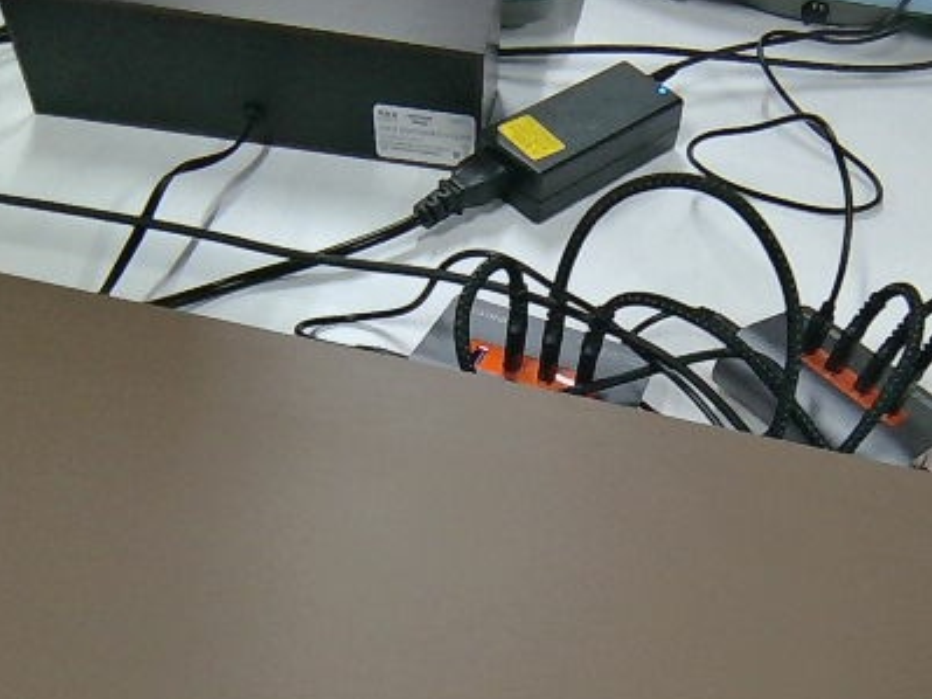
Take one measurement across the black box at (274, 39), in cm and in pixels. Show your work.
Real size: about 21.8 cm
Edges: (2, 5), (494, 68)
Size in pixels = sqrt((494 - 2)^2 + (68 - 5)^2) = 496 px
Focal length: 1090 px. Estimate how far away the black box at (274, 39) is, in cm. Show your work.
Depth = focal length * real size / size in pixels = 1090 * 21.8 / 496 = 47.9 cm
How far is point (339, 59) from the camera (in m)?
0.495
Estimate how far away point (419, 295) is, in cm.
48.4
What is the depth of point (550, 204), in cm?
52.6
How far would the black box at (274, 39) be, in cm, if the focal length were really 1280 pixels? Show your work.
Depth = focal length * real size / size in pixels = 1280 * 21.8 / 496 = 56.3 cm
